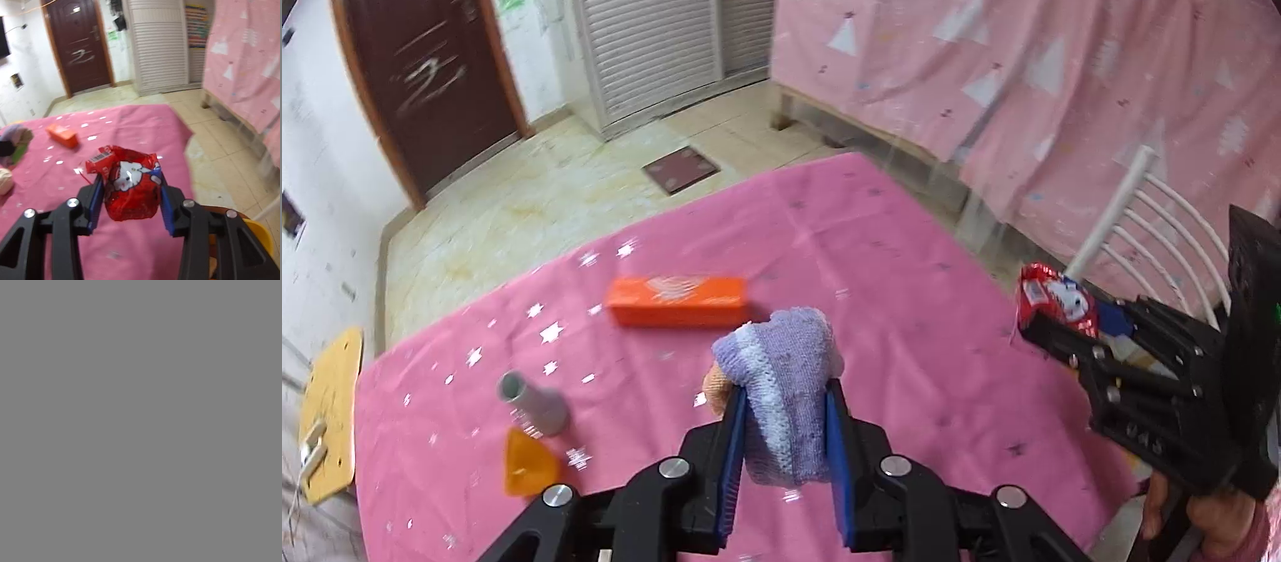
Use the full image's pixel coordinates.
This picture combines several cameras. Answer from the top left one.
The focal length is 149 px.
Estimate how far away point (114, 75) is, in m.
2.39
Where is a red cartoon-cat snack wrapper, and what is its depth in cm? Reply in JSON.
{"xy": [132, 188], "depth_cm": 9.0}
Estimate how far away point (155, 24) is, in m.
1.41
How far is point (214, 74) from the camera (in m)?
1.22
